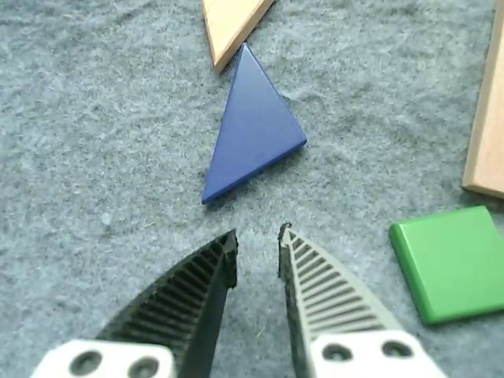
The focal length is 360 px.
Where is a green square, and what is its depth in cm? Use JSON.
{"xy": [453, 261], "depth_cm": 12.4}
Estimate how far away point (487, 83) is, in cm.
13.8
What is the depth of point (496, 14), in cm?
14.5
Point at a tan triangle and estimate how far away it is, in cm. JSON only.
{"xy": [232, 24], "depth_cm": 14.4}
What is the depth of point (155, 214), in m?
0.144
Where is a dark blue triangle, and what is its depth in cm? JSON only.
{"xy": [252, 130], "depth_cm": 13.7}
